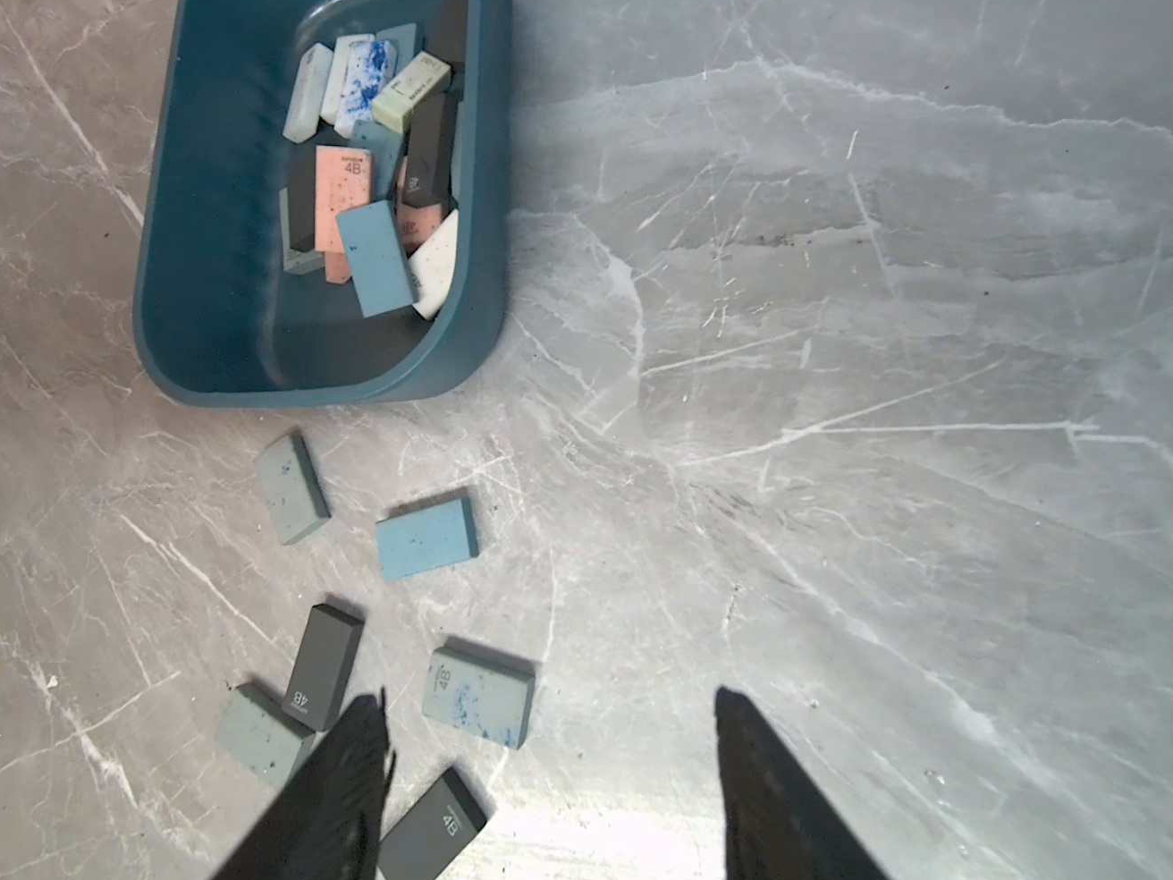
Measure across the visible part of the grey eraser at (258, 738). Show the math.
Real size ≈ 2.9 cm
Edges: (240, 760), (282, 710)
Size in the image = sqrt((282 - 240)^2 + (760 - 710)^2) = 65 px
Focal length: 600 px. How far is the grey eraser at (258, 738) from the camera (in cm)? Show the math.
Distance from the camera = focal length * real size / size in the image = 600 * 2.9 / 65 = 26.8 cm
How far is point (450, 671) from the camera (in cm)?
25.1
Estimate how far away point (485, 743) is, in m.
0.251
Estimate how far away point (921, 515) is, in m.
0.216
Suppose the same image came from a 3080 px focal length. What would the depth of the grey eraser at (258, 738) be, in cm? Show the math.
Distance from the camera = focal length * real size / size in the image = 3080 * 2.9 / 65 = 137.4 cm
